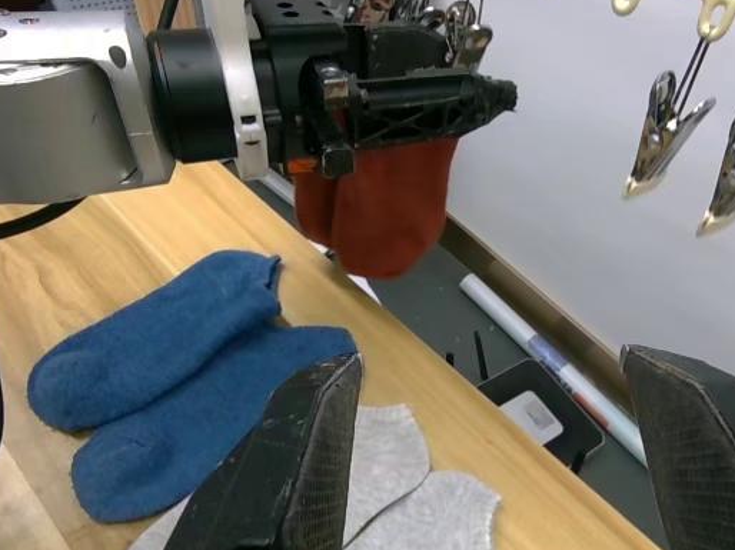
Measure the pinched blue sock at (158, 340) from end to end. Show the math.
Physical span ≈ 18.9 cm
Edge pixels: (36, 412), (278, 271)
Span in the image = √((278 - 36)² + (412 - 271)²) = 280 px
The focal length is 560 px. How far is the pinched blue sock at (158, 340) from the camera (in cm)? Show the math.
Distance = focal length · physical span / span in the image = 560 · 18.9 / 280 = 37.8 cm
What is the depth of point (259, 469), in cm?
6.7
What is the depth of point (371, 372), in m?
0.419
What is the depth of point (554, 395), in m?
1.128
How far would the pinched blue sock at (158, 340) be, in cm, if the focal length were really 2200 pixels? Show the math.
Distance = focal length · physical span / span in the image = 2200 · 18.9 / 280 = 148.5 cm
